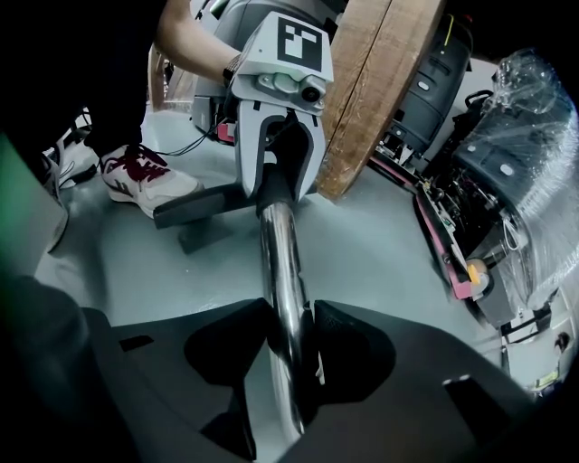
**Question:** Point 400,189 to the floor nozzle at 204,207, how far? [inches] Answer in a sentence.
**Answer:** A string stretched from point 400,189 to the floor nozzle at 204,207 would measure 34.8in.

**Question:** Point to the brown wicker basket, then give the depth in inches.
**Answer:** I can't tell, because I don't see any brown wicker basket.

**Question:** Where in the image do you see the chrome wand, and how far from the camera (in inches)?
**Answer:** 282,263, 3.6in

